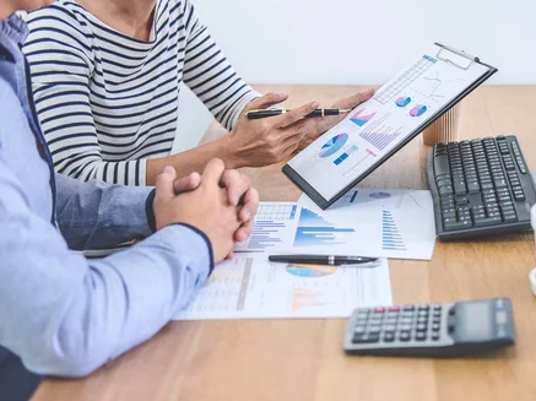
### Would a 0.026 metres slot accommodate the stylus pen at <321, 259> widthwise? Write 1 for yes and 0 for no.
1

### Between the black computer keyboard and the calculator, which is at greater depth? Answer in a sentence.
When the black computer keyboard and the calculator are compared by camera distance, the farther is the black computer keyboard.

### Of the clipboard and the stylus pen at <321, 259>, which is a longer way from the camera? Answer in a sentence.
Ranking the clipboard and the stylus pen at <321, 259> by depth, the farther comes out as the clipboard.

